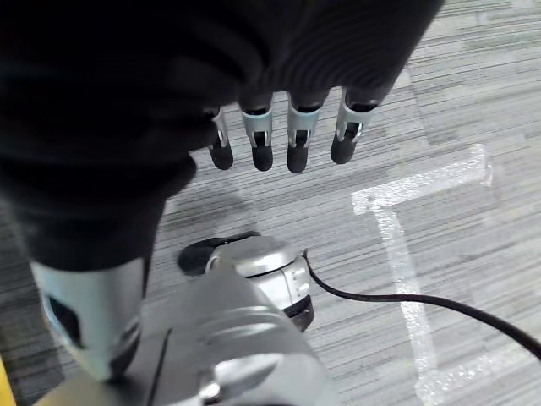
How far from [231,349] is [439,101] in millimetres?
699

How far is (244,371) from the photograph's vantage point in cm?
9.9

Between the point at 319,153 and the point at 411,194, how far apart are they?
0.23m

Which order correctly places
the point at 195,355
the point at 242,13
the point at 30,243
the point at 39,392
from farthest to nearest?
the point at 39,392 → the point at 195,355 → the point at 30,243 → the point at 242,13

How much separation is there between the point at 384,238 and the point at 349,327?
8.35 inches

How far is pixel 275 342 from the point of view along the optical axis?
113 millimetres

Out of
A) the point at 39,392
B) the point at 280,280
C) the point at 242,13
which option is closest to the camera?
the point at 242,13

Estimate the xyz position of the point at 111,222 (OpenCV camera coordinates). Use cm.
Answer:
(-4.3, 0.2, 7.7)

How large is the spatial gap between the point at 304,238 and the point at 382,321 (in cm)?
25.8

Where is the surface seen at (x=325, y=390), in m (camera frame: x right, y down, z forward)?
(0.027, 0.070, 0.108)

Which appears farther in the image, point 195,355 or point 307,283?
point 307,283

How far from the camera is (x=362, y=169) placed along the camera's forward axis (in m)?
0.57

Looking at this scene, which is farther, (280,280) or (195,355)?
(280,280)

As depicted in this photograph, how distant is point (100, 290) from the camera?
86 millimetres

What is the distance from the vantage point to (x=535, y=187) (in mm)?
612

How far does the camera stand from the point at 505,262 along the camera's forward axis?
2.016 feet

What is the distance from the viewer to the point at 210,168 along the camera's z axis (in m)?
0.54

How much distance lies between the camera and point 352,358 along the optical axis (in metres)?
0.59

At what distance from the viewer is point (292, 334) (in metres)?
0.12

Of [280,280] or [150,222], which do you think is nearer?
[150,222]

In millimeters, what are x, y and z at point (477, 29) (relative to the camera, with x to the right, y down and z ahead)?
(488, -421, 582)

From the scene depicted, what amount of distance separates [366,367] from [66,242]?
68.4 cm

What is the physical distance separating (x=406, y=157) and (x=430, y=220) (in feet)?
0.49
